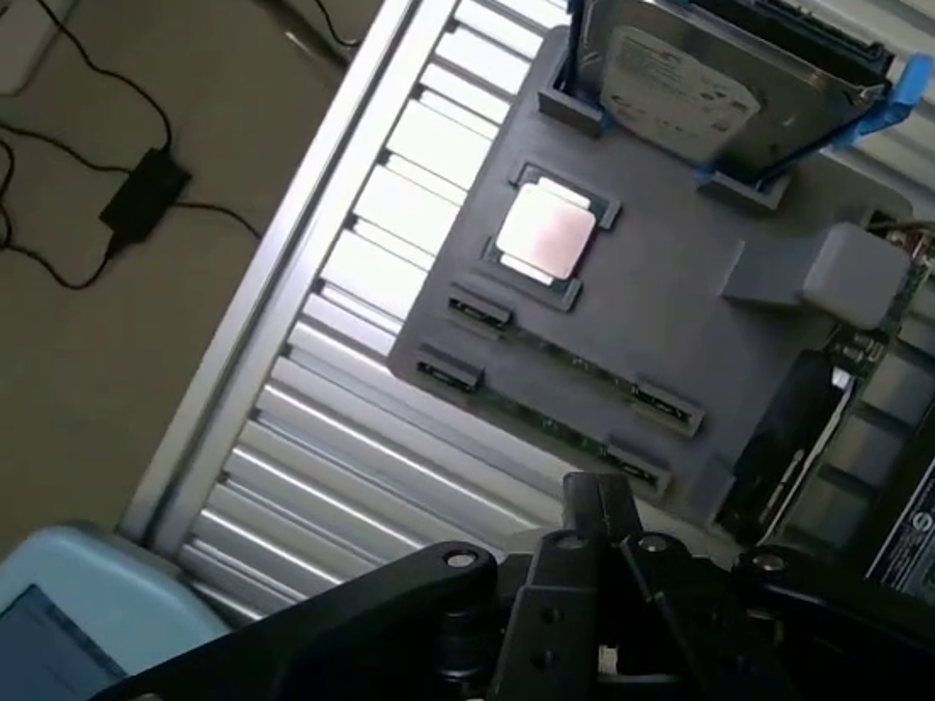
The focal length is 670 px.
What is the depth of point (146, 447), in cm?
123.7
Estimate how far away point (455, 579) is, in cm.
9.8
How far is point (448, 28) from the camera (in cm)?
36.2
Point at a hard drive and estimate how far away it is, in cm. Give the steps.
Position in the image: (725, 75)
Edges: (584, 0), (839, 131)
Apparent size = √((839 − 584)² + (131 − 0)²) = 287 px
Actual size ≈ 10.0 cm
Depth = focal length × actual size ÷ apparent size = 670 × 10.0 ÷ 287 = 23.3 cm
